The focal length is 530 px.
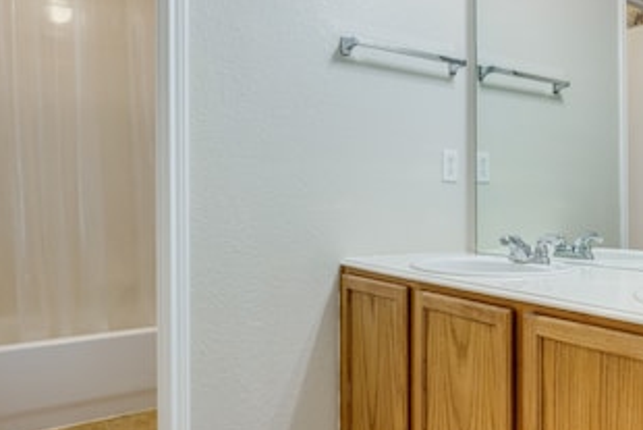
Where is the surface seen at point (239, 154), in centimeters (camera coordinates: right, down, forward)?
(-22, -17, 157)

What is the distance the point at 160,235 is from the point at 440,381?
83cm

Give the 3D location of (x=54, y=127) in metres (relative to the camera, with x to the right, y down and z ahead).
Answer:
(-1.21, -0.41, 2.73)

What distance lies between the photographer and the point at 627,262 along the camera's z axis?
142 cm

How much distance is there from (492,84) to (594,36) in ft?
1.35

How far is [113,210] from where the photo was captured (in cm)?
285

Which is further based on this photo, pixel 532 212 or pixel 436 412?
pixel 532 212

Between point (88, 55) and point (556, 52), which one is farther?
point (88, 55)

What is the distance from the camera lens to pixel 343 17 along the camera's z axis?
5.59ft

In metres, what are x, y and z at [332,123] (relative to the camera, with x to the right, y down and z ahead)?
(0.05, -0.29, 1.70)

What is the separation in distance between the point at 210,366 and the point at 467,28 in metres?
1.47

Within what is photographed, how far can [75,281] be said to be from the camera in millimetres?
2750

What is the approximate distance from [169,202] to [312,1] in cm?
75

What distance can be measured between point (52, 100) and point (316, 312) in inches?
70.9

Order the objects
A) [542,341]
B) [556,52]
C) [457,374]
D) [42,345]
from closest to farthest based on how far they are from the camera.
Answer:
[542,341], [457,374], [556,52], [42,345]

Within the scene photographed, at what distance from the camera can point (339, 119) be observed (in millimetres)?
1706

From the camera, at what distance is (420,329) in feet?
4.45

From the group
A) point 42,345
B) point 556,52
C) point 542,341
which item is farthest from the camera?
point 42,345

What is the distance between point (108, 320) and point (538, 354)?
229 cm

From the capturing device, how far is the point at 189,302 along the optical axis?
1.52 m

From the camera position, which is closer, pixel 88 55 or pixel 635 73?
pixel 635 73

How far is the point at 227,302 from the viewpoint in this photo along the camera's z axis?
5.14ft

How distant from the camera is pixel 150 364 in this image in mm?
2656
